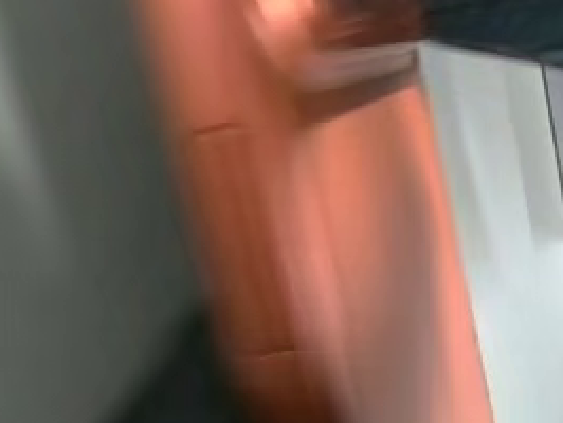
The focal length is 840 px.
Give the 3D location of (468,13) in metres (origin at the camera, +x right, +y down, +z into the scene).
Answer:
(0.030, -0.032, 0.134)

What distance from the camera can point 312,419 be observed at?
7.2cm

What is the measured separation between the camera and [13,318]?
0.259ft

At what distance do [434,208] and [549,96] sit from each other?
0.282 ft

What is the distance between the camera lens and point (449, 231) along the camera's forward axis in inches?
5.97

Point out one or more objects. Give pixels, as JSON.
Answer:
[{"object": "orange slab smartphone", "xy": [320, 265]}]

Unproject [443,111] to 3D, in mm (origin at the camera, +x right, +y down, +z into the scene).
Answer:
(33, -20, 167)

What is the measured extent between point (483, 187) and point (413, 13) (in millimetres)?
59

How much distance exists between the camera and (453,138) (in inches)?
6.76

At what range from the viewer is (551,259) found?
208 mm

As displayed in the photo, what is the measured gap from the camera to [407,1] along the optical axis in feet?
0.44

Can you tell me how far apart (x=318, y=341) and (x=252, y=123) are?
20 mm

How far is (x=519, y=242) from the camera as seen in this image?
194mm

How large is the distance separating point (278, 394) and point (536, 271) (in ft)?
0.47

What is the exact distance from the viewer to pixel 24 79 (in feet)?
0.27
